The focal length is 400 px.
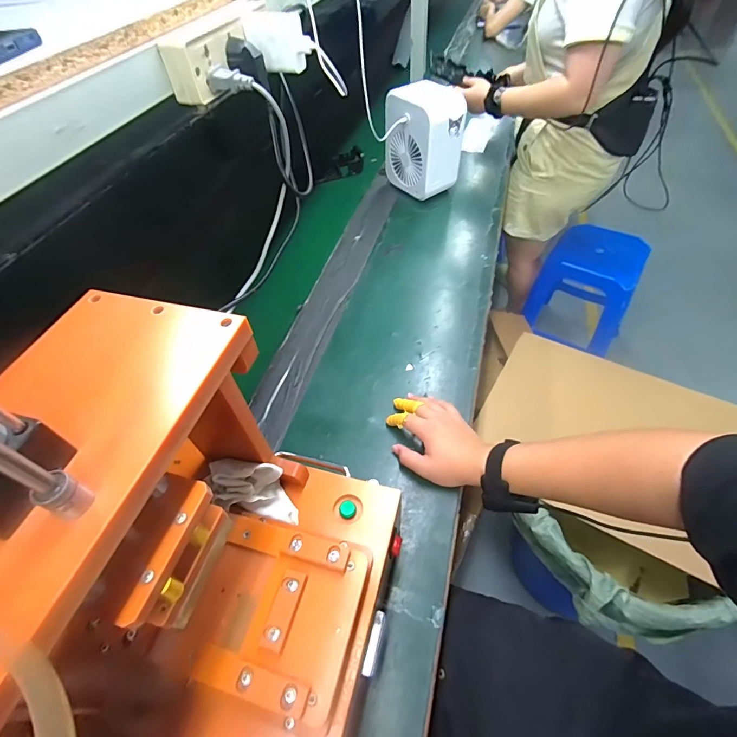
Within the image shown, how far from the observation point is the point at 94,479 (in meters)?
0.188

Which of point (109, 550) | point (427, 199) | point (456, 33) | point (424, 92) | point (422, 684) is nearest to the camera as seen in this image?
point (109, 550)

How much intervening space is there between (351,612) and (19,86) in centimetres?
45.3

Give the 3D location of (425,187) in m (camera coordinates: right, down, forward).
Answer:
(0.136, -0.436, 0.963)

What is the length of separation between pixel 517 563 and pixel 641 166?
1.267 meters

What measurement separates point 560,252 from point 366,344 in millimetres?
1162

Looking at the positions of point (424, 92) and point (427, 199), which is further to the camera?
point (427, 199)

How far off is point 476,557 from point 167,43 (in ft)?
4.111

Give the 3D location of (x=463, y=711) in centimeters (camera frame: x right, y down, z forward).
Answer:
(10.7, 38.7, 45.1)

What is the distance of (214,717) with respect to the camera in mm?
314

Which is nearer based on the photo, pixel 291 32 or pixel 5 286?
pixel 291 32

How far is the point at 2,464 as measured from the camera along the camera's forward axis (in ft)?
0.479

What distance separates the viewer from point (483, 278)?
31.81 inches

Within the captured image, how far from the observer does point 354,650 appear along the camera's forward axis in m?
0.327

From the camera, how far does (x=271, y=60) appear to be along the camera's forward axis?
438 millimetres

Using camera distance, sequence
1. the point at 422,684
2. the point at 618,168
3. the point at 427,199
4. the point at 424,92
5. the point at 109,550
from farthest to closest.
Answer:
the point at 618,168, the point at 427,199, the point at 424,92, the point at 422,684, the point at 109,550

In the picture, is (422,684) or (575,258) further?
(575,258)

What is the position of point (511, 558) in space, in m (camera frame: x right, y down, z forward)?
(0.399, 0.532, 1.118)

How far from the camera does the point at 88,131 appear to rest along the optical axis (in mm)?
310

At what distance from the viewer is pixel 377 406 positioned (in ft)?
2.059

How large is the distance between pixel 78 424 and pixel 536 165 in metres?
1.227

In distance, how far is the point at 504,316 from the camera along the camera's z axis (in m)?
1.365

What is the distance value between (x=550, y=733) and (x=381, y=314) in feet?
1.982
